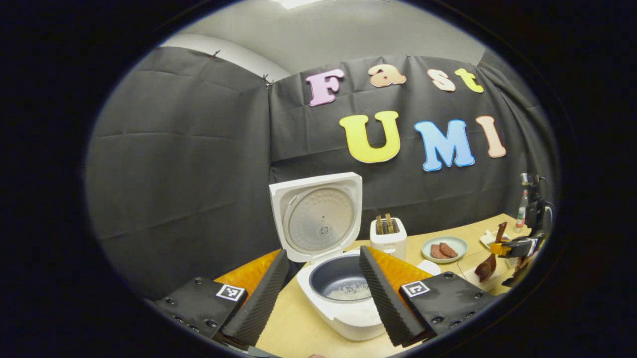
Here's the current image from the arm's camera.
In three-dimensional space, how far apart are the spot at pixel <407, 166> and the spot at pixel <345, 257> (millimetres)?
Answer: I get 623 millimeters.
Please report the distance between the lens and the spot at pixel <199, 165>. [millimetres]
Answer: Maybe 605 millimeters.
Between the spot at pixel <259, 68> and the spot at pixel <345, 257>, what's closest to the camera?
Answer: The closer one is the spot at pixel <345, 257>.
